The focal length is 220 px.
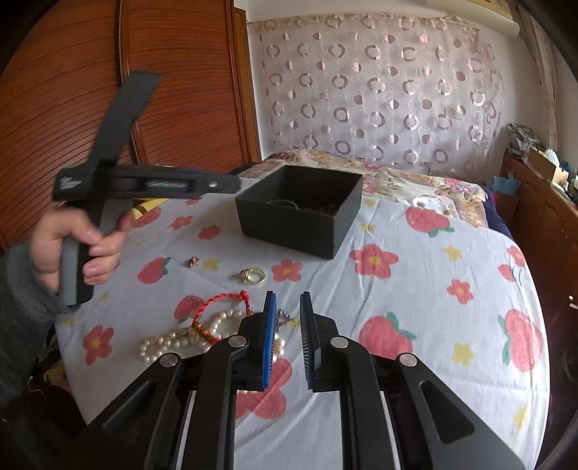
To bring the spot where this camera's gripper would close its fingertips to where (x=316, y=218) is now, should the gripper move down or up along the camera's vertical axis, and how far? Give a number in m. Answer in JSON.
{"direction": "up", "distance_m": 0.062}

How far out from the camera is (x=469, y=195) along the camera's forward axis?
850 millimetres

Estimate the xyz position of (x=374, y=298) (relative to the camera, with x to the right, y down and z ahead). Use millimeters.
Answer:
(82, 51, 195)

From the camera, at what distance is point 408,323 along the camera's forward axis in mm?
167

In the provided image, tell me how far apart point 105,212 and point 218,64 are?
125.0cm

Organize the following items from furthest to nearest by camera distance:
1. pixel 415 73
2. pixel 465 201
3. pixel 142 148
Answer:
pixel 415 73
pixel 465 201
pixel 142 148

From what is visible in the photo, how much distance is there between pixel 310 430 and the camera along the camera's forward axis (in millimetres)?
110

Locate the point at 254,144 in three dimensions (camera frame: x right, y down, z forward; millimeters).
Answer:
(-269, -791, 1631)

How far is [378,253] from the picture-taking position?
24.3 cm

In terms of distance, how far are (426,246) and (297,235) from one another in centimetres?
16.7

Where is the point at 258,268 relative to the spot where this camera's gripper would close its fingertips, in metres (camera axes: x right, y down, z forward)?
(-0.033, -0.010, 0.107)

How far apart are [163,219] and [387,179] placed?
108.2 centimetres

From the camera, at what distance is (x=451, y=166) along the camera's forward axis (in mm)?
1489

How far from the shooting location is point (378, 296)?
19.6 cm

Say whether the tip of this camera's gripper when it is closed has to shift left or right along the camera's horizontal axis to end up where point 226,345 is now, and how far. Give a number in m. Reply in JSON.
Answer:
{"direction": "left", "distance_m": 0.024}

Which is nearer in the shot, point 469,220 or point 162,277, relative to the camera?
point 162,277

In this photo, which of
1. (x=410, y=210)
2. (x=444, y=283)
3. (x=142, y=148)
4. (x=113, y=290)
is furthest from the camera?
(x=142, y=148)

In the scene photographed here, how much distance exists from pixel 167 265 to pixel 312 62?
2.12 metres

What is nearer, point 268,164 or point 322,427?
point 322,427

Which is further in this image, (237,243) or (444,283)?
(237,243)

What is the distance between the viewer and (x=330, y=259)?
244 mm

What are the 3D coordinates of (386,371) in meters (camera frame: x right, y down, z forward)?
(0.037, 0.048, 0.068)

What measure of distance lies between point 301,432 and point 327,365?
0.09 meters

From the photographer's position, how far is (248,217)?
26.8 cm

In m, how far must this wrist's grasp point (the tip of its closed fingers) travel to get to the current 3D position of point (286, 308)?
0.07

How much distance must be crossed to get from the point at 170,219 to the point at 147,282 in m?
0.16

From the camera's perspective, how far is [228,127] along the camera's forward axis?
1.14 m
